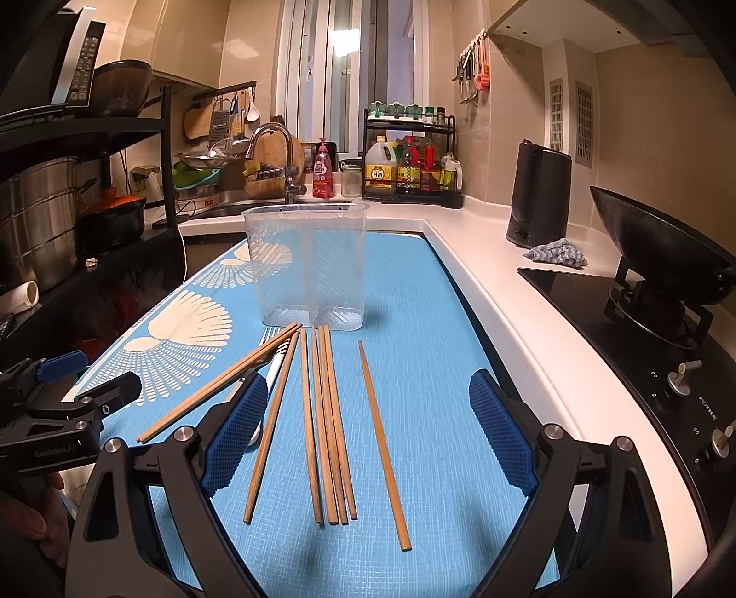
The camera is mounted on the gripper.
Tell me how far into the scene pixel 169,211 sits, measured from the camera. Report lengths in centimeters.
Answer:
72.4 cm
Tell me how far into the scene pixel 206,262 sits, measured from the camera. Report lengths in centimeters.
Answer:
85.0 cm
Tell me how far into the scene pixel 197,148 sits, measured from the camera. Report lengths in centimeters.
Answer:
115.2 cm
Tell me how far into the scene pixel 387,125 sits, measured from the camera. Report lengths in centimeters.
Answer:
104.7 cm
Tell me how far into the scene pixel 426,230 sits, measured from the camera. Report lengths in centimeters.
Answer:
73.6 cm
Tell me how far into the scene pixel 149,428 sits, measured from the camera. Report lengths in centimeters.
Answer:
19.0 cm
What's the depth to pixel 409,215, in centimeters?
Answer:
84.3 cm
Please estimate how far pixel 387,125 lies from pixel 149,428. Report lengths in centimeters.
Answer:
126.3 cm
